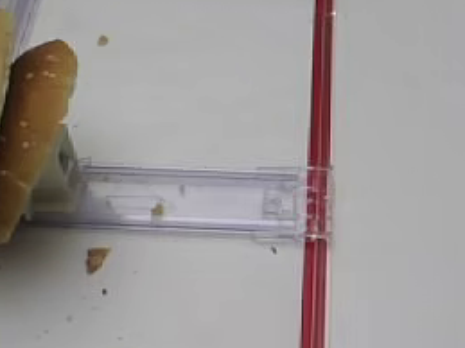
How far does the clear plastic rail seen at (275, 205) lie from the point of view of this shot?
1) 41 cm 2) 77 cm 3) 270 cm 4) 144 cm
1)
